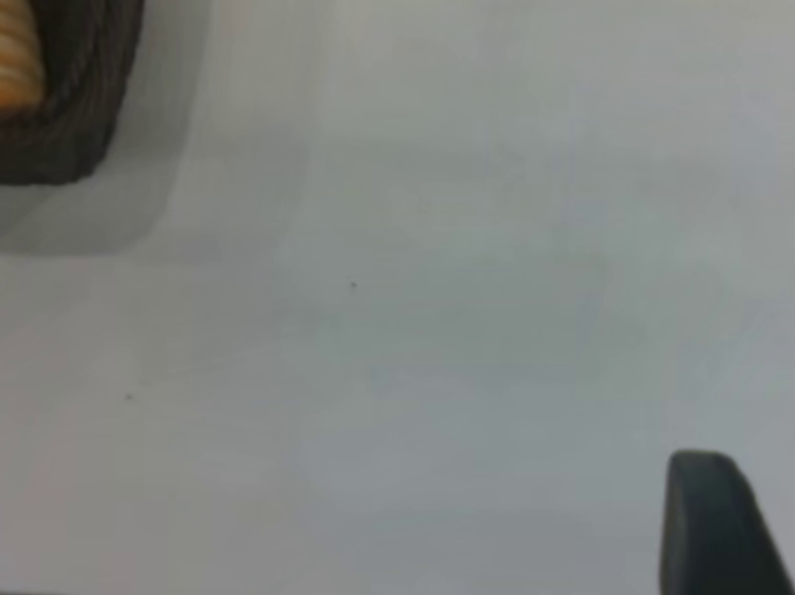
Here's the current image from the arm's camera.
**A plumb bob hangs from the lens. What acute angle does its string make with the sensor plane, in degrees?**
65

